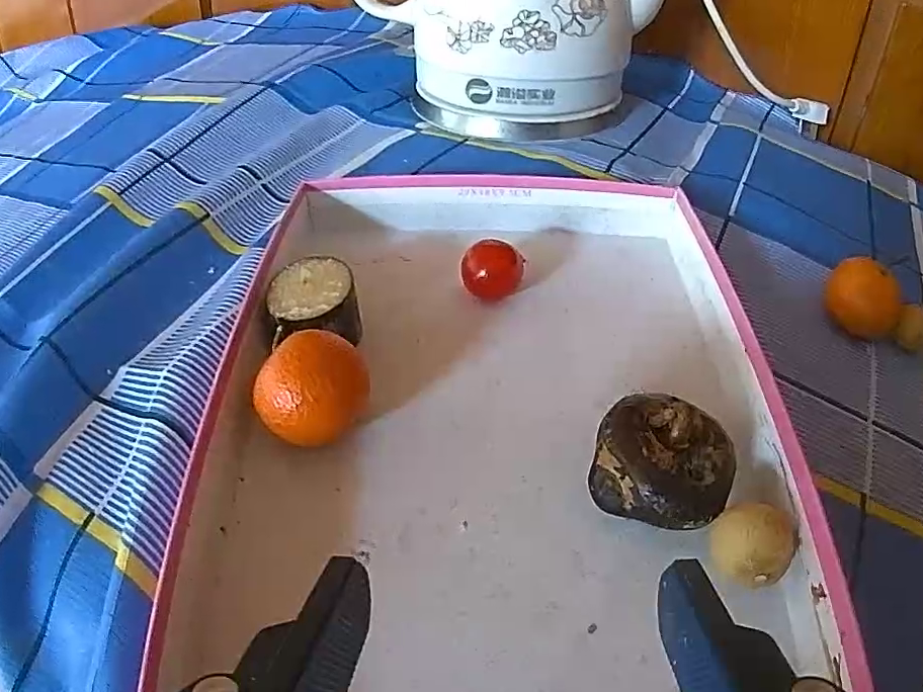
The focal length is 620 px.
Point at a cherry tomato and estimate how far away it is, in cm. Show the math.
Location: (491, 268)
Opposite edges: (459, 266), (523, 275)
Size in the image = sqrt((523 - 459)**2 + (275 - 266)**2) = 65 px
Real size ~ 2.7 cm
Distance from the camera = focal length * real size / size in the image = 620 * 2.7 / 65 = 25.8 cm
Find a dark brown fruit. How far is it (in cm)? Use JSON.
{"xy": [664, 460], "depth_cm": 18.6}
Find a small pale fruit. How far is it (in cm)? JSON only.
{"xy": [754, 542], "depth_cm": 17.0}
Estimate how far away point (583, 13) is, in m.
0.322
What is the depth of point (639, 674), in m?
0.166
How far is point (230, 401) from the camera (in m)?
0.197
